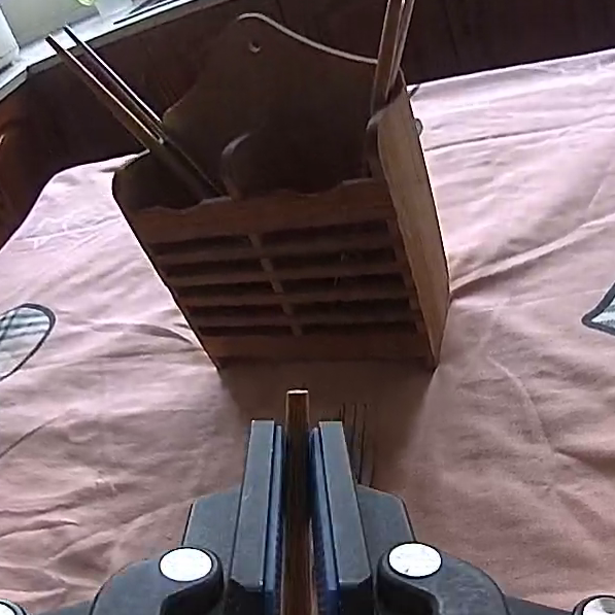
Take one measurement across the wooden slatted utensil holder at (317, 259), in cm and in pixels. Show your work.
Actual size ≈ 18.1 cm
Opposite edges: (280, 359), (283, 28)
Apparent size = √((283 - 280)² + (359 - 28)²) = 331 px
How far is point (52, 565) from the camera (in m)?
0.294
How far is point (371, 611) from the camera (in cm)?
7.1
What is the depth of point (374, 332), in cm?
32.8
